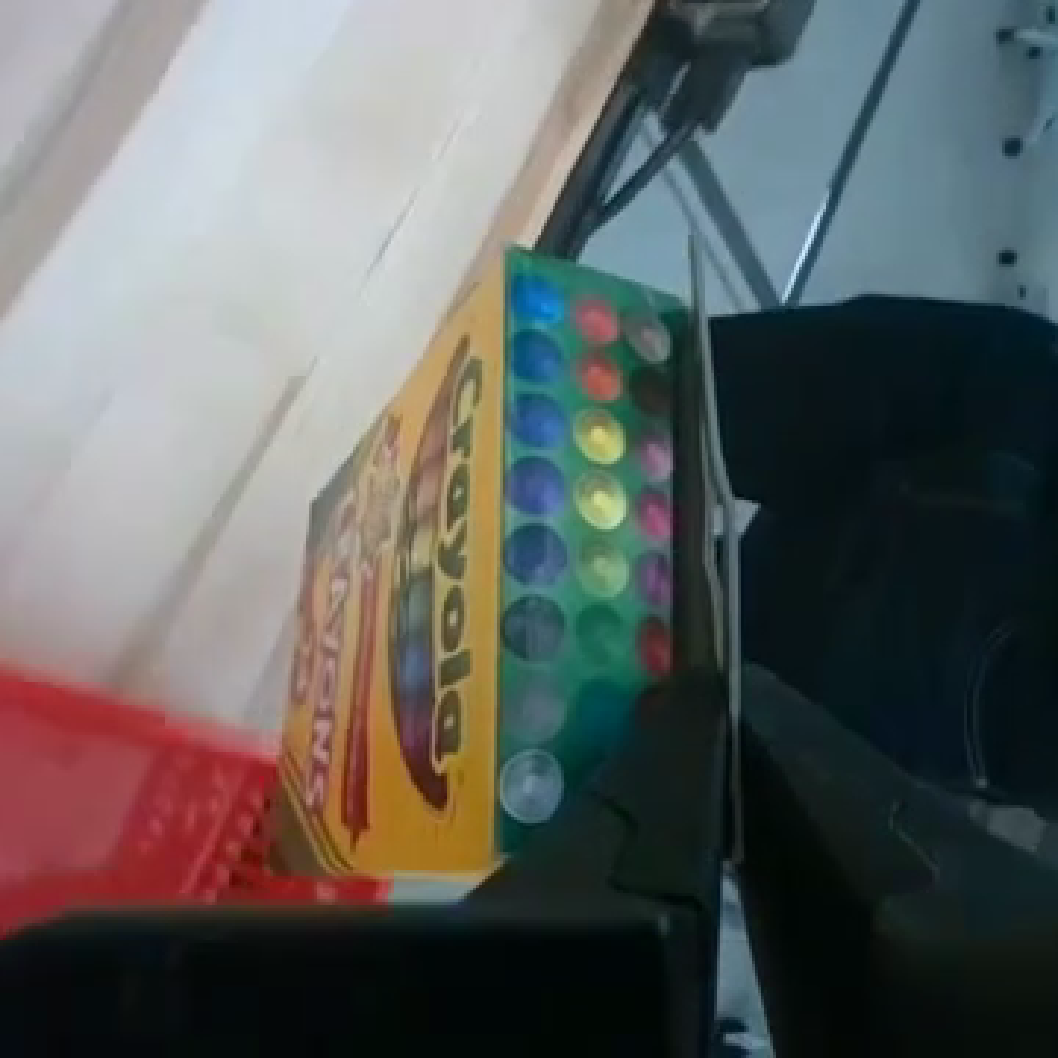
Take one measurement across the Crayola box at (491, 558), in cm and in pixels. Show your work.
True span ≈ 7.1 cm
Opposite edges: (455, 874), (527, 252)
Span in pixels = √((527 - 455)² + (874 - 252)²) = 626 px
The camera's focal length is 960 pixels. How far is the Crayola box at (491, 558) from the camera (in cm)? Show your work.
Depth = focal length × true span / span in pixels = 960 × 7.1 / 626 = 10.9 cm
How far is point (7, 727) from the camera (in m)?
0.218
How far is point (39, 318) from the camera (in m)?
0.212
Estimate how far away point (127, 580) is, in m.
0.239
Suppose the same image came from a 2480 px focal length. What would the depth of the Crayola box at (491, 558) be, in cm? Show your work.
Depth = focal length × true span / span in pixels = 2480 × 7.1 / 626 = 28.1 cm
